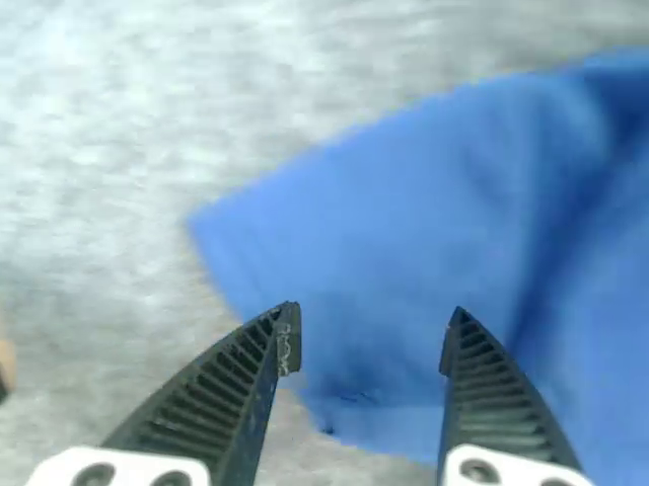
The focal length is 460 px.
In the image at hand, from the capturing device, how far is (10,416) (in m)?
0.165

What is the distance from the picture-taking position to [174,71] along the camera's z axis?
0.394ft

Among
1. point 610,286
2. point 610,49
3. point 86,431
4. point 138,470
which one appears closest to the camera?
point 138,470

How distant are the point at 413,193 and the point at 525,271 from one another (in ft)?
0.147

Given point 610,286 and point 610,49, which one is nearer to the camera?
point 610,49

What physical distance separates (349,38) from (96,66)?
66mm

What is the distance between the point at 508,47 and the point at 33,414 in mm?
196

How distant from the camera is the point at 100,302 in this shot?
146 millimetres

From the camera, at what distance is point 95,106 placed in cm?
12.3

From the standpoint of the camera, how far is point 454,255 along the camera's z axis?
5.48 inches

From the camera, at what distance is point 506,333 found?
0.151 meters

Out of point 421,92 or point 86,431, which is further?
point 86,431

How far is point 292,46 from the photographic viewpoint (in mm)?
119

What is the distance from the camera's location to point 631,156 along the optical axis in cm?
12.8

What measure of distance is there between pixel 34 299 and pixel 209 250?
0.195ft

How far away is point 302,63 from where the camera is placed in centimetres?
12.0

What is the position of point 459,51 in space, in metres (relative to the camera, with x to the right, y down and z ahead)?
(0.033, -0.050, 0.120)

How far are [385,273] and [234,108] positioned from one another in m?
0.065

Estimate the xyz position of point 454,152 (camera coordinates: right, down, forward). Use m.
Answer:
(0.033, -0.025, 0.127)

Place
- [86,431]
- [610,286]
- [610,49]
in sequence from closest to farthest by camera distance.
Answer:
[610,49], [610,286], [86,431]

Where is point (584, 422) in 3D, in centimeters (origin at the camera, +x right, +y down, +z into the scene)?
(8.9, 6.4, 16.3)

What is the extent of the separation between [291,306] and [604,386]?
0.368ft

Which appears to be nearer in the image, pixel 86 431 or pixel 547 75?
pixel 547 75
